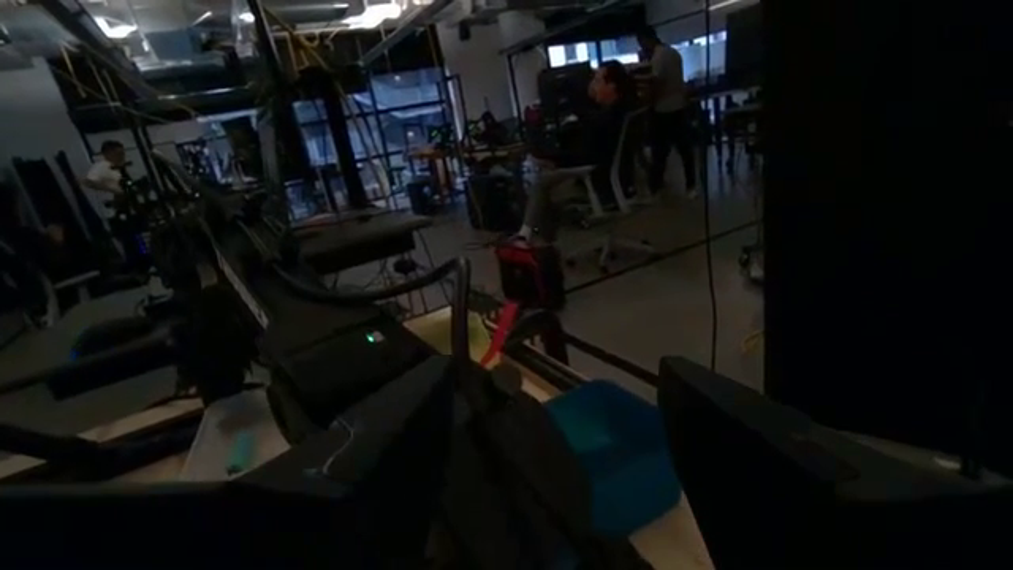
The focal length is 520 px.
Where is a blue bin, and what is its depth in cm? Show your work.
Location: (607, 420)
Edge pixels: (592, 382), (648, 523)
Size in the image = √((648 − 592)² + (523 − 382)²) = 152 px
True size ≈ 13.9 cm
Distance = focal length × true size / size in the image = 520 × 13.9 / 152 = 47.6 cm
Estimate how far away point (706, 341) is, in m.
2.40
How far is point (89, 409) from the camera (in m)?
0.80
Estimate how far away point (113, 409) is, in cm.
78.7
